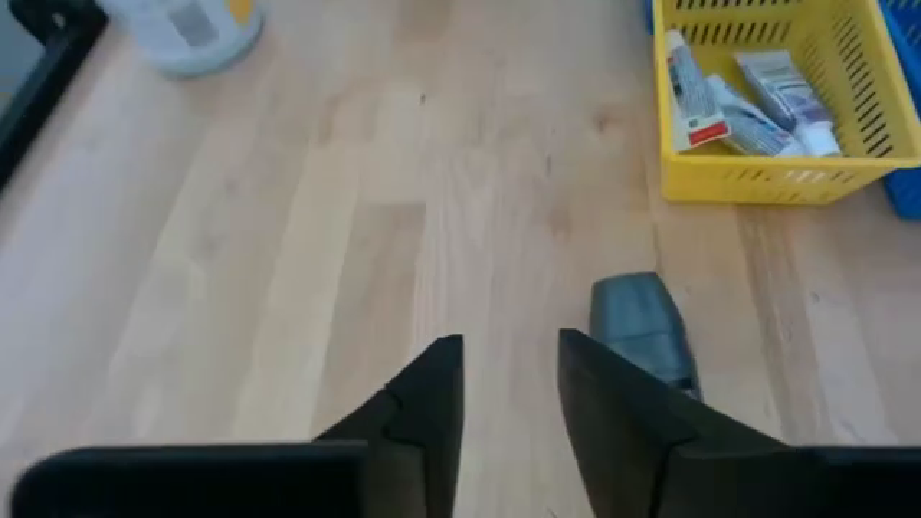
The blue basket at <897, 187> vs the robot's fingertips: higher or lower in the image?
In the image, the blue basket at <897, 187> appears higher than the robot's fingertips.
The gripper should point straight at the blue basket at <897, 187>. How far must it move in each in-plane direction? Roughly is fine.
Adjust 9 inches to the right and 0 inches up.
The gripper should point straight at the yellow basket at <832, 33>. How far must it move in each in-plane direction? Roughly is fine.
Adjust 8 inches to the right and 4 inches up.
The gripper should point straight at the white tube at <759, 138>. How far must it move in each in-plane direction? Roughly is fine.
Adjust 6 inches to the right and 1 inch up.
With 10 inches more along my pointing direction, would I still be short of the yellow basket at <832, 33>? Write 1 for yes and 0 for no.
0
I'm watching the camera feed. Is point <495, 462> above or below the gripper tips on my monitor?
Point <495, 462> appears below the gripper tips in the picture.
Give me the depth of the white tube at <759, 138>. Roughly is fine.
Somewhere near 10 inches.
